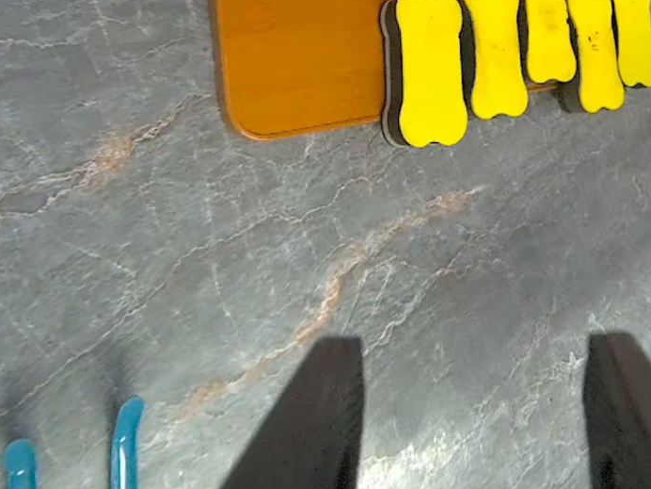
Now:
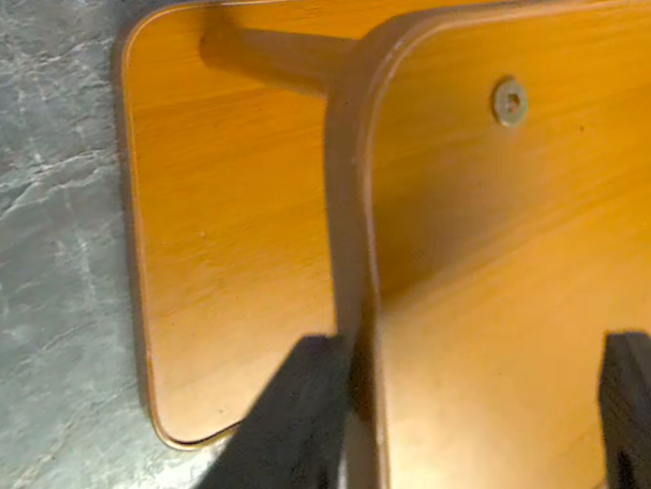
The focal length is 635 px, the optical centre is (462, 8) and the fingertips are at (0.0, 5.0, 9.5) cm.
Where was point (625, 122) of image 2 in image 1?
out of view
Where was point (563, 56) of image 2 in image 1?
out of view
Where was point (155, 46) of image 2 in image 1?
out of view
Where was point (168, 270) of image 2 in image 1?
[235, 4]
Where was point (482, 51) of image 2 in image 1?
out of view
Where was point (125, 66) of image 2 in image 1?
out of view
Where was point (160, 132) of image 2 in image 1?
out of view
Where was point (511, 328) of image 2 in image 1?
out of view
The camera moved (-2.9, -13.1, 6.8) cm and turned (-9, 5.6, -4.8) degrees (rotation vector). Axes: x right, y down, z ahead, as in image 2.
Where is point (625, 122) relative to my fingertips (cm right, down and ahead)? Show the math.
In image 1: out of view, so can't triangulate
Estimated depth ≈ 13.0 cm
Right of the camera = (x - centre x) × depth / focal length = (625 - 462) × 13.0 / 635 = 3.3 cm
Down from the camera = (y - centre y) × depth / focal length = (122 - 8) × 13.0 / 635 = 2.3 cm
From the fingertips = (right, down, depth) - fingertips = (3.3, 2.3, 13.0) - (0.0, 5.0, 9.5) = (3.3, -2.7, 3.5) cm
Would the fingertips close on that exact spot? no
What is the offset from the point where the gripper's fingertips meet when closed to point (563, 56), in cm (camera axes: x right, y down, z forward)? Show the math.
In image 1: out of view, so can't triangulate
Estimated depth ≈ 11.6 cm
Right of the camera = (x - centre x) × depth / focal length = (563 - 462) × 11.6 / 635 = 1.8 cm
Down from the camera = (y - centre y) × depth / focal length = (56 - 8) × 11.6 / 635 = 0.9 cm
From the fingertips = (right, down, depth) - fingertips = (1.8, 0.9, 11.6) - (0.0, 5.0, 9.5) = (1.8, -4.1, 2.1) cm
Would the fingertips close on that exact spot? no
